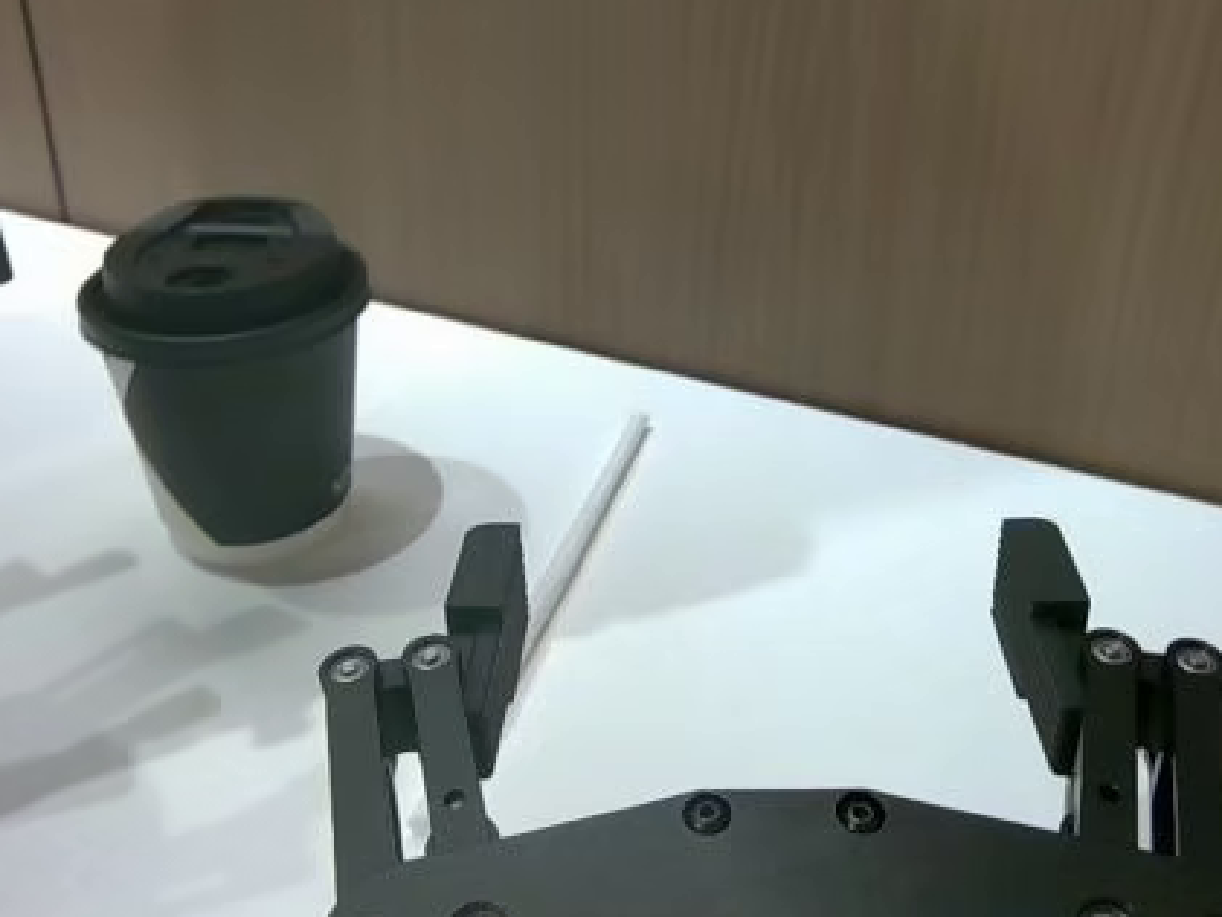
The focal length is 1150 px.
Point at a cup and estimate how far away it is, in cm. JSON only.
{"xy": [227, 369], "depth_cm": 34.5}
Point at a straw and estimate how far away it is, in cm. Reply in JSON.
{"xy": [584, 526], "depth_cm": 41.7}
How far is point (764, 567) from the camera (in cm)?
40.8
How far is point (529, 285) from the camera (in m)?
0.549
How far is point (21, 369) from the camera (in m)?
0.505
